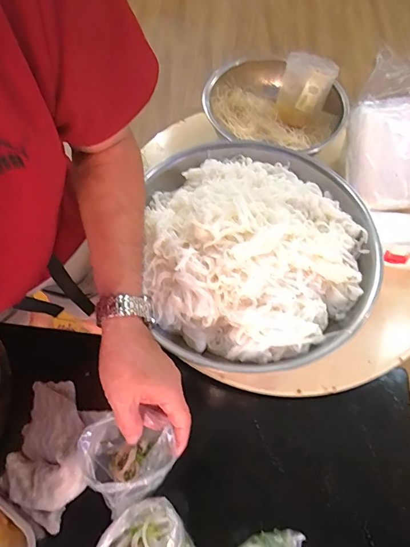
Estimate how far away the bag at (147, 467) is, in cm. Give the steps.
Edges: (88, 485), (170, 425)
Actual span ≈ 12.1 cm
Span in pixels = √((170 - 88)² + (485 - 425)²) = 102 px
Focal length ≈ 380 px
Depth = focal length × actual span / span in pixels = 380 × 12.1 / 102 = 45.1 cm
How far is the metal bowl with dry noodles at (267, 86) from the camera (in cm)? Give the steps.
Edges: (202, 90), (348, 115)
Actual span ≈ 27.0 cm
Span in pixels = √((348 - 202)² + (115 - 90)²) = 148 px
Depth = focal length × actual span / span in pixels = 380 × 27.0 / 148 = 69.3 cm
